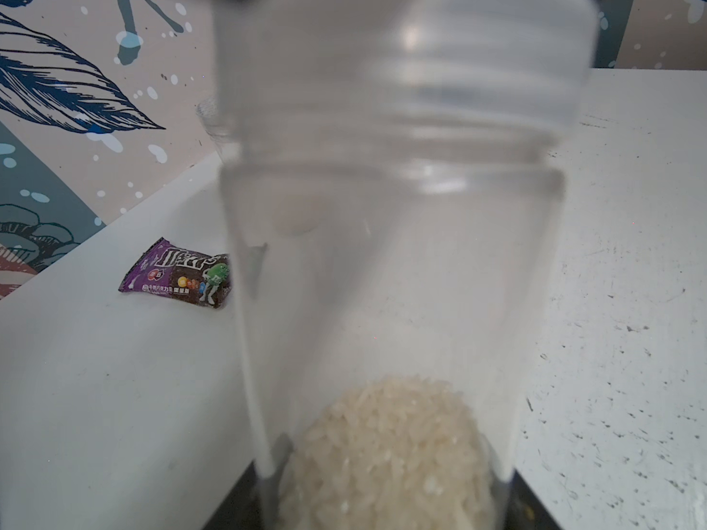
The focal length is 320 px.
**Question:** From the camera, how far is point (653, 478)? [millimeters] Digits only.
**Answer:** 153

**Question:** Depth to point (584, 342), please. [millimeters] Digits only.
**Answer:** 204

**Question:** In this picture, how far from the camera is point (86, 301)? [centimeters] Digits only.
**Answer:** 34.5

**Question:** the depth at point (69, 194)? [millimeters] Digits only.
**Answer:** 435

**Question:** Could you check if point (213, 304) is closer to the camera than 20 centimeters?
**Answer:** nope

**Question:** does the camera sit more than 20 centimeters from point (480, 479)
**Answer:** nope

